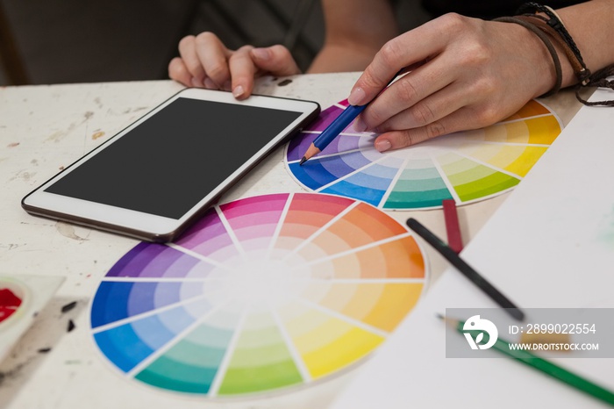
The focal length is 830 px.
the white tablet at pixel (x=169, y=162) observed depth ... 60.7 cm
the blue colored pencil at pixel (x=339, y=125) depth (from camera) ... 61.2 cm
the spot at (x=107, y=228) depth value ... 55.7 cm
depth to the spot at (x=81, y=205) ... 57.5 cm
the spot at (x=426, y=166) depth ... 59.5 cm
